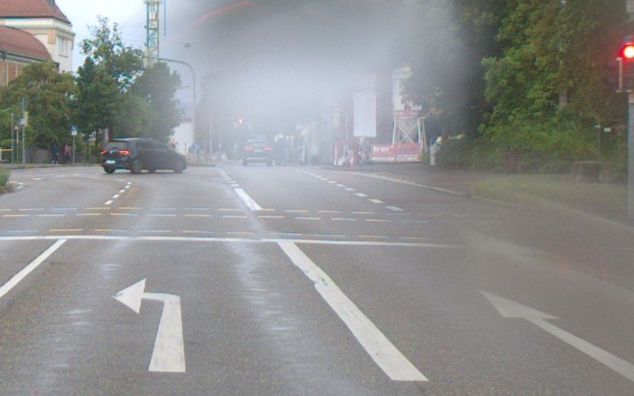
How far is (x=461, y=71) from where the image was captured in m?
55.6

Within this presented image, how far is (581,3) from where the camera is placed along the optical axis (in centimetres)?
3324

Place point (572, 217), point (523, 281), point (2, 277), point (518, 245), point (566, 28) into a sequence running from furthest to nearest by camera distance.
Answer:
1. point (566, 28)
2. point (572, 217)
3. point (518, 245)
4. point (523, 281)
5. point (2, 277)

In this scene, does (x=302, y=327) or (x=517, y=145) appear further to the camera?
(x=517, y=145)

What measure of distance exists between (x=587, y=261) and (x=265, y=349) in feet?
27.3

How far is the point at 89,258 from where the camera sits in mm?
14963

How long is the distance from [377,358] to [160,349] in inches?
60.1

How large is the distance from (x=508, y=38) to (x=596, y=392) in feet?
160

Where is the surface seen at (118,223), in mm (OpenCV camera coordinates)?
(-3398, 428, 20587)

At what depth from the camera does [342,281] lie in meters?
12.9

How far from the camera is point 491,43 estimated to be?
182 ft

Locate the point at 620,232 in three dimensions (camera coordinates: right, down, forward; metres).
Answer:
(5.17, 0.55, 21.64)

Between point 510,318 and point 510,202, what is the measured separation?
19280 mm

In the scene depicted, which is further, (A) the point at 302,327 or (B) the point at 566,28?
(B) the point at 566,28

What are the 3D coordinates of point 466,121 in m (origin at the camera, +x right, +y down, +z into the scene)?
(7.34, -3.64, 61.20)

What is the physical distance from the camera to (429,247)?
17.6 m

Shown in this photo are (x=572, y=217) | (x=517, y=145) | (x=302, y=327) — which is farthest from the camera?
(x=517, y=145)

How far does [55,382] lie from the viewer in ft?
24.9

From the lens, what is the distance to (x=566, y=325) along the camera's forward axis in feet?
34.6

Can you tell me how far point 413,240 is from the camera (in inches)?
749

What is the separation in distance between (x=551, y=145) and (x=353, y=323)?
40.8 meters

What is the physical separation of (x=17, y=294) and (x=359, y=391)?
16.5ft
